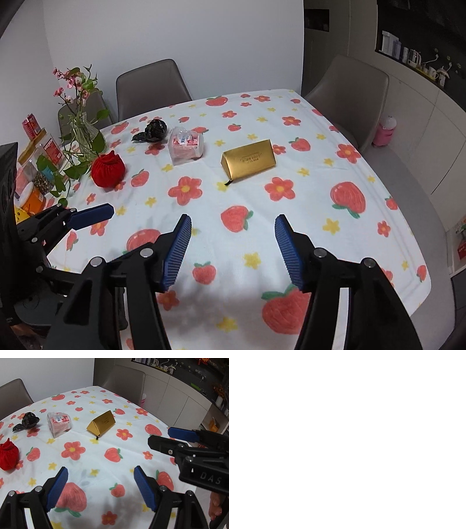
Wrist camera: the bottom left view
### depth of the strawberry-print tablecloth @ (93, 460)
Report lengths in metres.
It's 0.269m away.

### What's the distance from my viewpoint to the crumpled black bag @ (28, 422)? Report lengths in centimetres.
Roughly 29.8cm.

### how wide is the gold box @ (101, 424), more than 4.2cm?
yes

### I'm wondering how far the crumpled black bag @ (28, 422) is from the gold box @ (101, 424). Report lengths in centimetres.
About 26.0cm, straight-line.

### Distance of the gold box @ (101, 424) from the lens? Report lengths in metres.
It's about 0.317m away.

